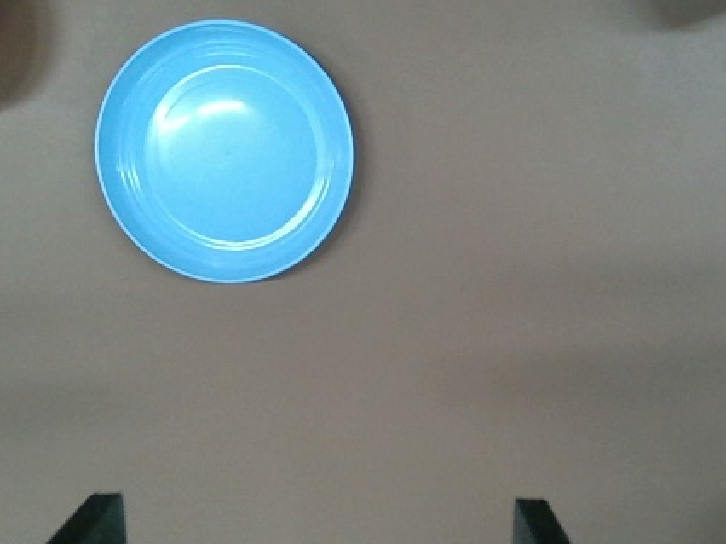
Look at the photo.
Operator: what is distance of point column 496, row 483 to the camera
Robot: 57.9 cm
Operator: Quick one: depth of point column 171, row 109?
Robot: 51.9 cm
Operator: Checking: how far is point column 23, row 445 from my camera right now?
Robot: 58.0 cm
